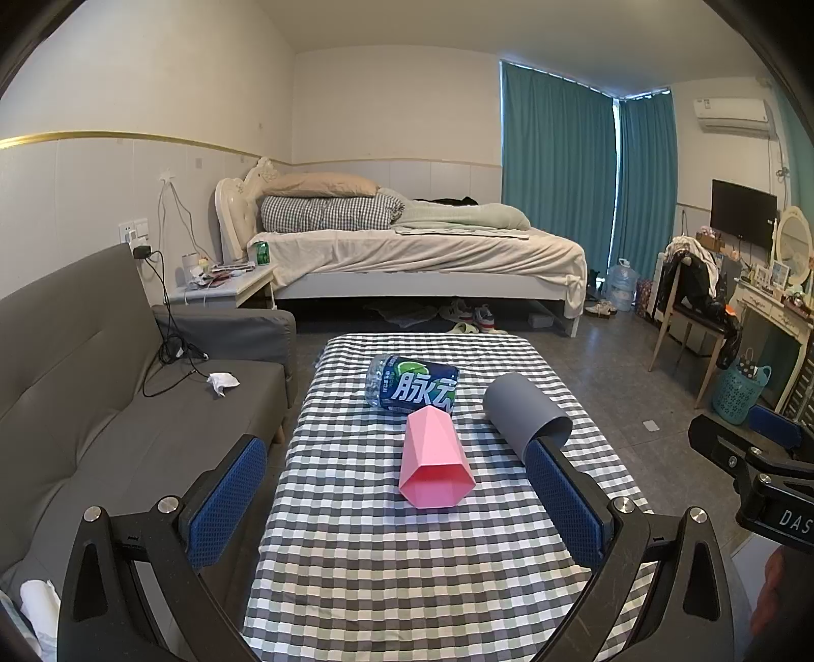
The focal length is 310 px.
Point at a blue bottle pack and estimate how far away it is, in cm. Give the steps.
Position in the image: (402, 385)
Opposite edges: (366, 377), (455, 395)
Size in the image = sqrt((455 - 366)^2 + (395 - 377)^2) = 91 px
True size: about 10.8 cm
Depth = focal length * true size / size in the image = 310 * 10.8 / 91 = 36.8 cm
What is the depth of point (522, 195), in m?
2.866
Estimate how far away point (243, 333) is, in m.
0.916
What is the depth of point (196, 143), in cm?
110.7
